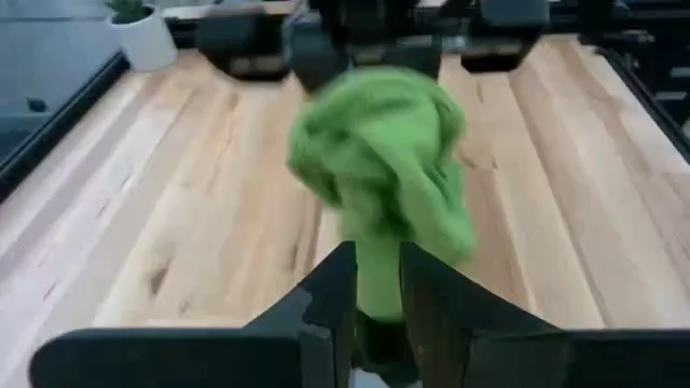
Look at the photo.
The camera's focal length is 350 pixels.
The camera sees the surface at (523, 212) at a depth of 32.1cm.
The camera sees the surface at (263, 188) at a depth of 36.4cm.
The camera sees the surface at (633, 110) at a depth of 40.2cm.
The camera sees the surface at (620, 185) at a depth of 33.2cm.
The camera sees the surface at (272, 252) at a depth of 31.2cm.
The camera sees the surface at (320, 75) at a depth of 19.4cm.
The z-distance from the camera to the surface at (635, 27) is 51.2cm.
